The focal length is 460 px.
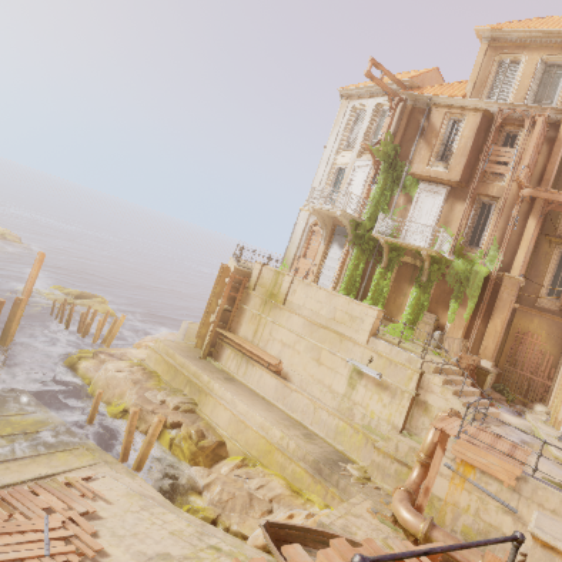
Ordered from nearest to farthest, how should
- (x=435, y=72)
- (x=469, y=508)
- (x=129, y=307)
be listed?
(x=469, y=508), (x=435, y=72), (x=129, y=307)

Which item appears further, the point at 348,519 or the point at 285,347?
the point at 285,347

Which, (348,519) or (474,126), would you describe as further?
(474,126)

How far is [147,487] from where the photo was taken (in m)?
16.6

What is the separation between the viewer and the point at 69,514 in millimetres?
13536

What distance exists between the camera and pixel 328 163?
2938cm

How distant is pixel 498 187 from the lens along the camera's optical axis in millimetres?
21676

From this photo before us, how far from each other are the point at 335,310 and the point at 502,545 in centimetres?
1067

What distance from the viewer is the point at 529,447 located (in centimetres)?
1434

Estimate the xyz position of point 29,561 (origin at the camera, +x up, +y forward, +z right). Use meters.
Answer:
(-6.27, 11.28, -5.59)

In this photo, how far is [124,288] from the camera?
2242 inches

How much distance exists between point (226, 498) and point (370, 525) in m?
5.42

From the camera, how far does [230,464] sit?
18.4m

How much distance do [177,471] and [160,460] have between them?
0.96 meters

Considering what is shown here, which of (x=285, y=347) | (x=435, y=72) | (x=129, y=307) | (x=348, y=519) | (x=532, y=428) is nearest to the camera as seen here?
(x=348, y=519)

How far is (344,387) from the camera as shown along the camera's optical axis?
18.8 m

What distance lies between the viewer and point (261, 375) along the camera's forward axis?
21896 mm

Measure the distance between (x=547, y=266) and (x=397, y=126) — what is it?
11.0 metres

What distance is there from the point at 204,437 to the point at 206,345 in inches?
218

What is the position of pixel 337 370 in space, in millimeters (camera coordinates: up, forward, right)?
(-3695, 19225, 2444)

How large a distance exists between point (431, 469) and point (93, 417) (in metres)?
13.7

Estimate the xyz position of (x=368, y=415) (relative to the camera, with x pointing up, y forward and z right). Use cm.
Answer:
(-520, 1780, 348)

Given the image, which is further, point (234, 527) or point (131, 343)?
point (131, 343)
